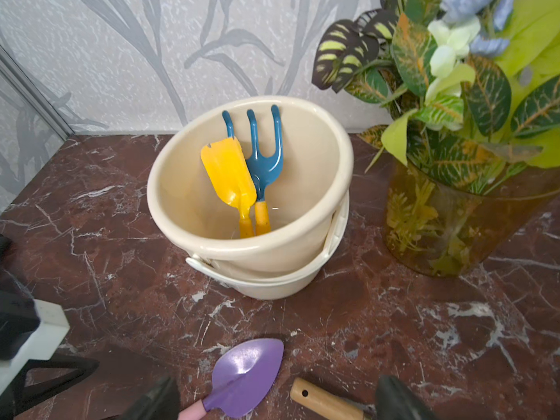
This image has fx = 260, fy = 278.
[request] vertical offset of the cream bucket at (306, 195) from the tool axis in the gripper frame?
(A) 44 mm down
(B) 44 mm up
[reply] (A) 44 mm down
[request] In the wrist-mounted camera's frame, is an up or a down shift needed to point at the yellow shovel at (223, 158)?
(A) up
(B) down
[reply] (A) up
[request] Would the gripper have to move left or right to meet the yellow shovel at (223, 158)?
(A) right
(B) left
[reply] (B) left
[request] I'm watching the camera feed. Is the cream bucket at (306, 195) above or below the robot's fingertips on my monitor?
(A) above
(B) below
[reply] (A) above
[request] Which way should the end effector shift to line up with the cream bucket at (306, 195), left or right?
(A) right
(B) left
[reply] (A) right
